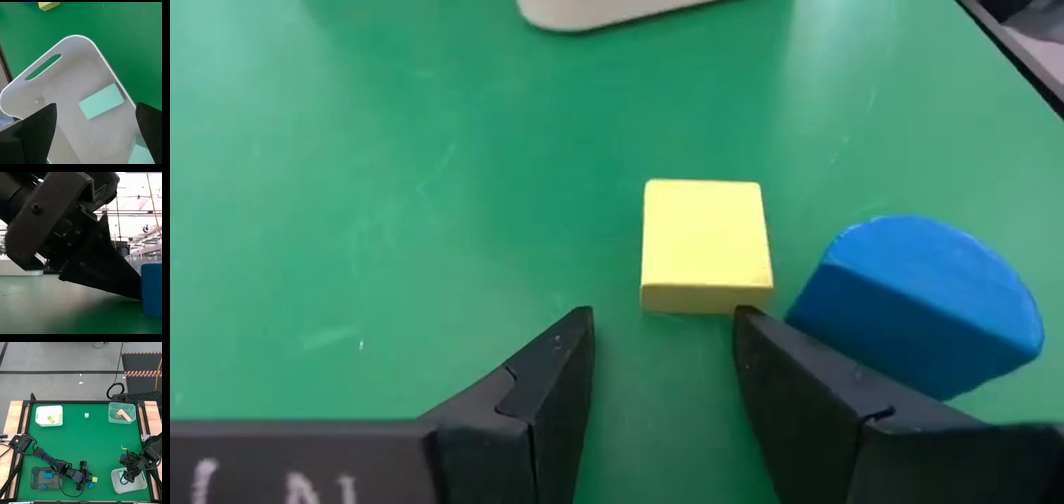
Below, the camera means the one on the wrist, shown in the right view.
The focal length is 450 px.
> Teleop here, how wide is the yellow block at column 706, row 241 so I can set the jaws in cm?
approx. 2.8 centimeters
